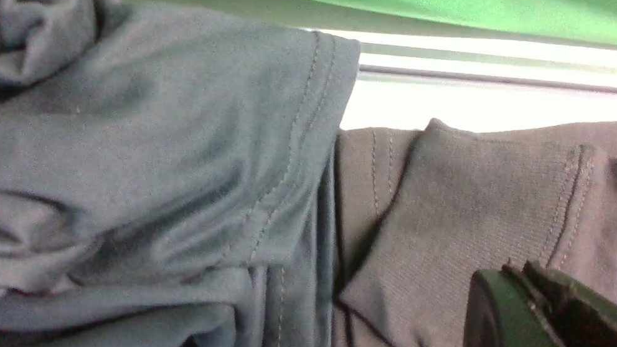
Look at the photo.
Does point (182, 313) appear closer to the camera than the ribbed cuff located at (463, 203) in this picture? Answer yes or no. yes
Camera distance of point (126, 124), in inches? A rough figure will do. 5 in
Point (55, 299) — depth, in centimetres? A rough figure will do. 13 cm
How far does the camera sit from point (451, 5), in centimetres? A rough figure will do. 21 cm
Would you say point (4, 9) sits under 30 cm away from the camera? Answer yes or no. yes
